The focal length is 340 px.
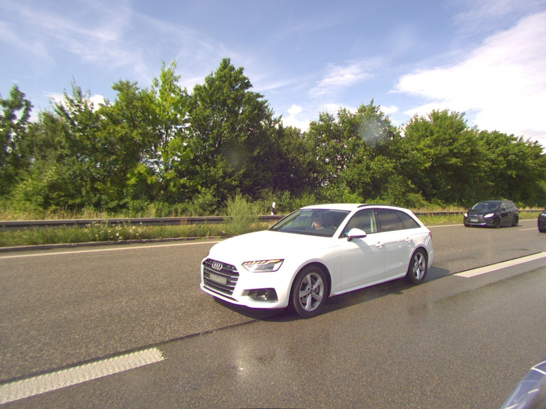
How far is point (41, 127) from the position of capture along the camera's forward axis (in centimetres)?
1580

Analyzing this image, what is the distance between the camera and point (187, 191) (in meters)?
18.9

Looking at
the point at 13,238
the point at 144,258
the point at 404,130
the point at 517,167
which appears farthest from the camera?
the point at 517,167

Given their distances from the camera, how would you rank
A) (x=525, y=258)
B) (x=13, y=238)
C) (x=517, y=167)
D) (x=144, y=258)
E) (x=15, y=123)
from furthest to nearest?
(x=517, y=167), (x=15, y=123), (x=13, y=238), (x=525, y=258), (x=144, y=258)

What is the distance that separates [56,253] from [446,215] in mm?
24434

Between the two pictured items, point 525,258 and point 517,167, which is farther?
point 517,167

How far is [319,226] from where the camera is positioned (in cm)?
653

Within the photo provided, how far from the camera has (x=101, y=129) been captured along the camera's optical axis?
16.7 m

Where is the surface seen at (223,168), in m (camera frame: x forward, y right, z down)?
(17.60, -2.61, -1.79)

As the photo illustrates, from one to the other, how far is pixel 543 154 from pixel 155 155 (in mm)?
46717

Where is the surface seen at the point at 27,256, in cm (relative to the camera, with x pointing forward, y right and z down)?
(837, -610, 125)

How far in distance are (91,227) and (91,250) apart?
1999 millimetres

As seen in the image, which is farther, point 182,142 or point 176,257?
point 182,142

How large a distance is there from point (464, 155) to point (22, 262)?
33.2m

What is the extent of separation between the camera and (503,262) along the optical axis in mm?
8187

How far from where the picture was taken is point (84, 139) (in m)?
15.4

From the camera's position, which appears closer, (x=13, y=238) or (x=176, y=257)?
(x=176, y=257)

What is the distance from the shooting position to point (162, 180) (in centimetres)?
1678

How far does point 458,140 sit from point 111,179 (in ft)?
98.8

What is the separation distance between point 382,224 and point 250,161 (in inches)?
681

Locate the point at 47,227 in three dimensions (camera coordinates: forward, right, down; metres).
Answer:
(10.49, -7.03, 0.68)

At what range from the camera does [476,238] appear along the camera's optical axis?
1331cm

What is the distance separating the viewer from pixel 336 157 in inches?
1325
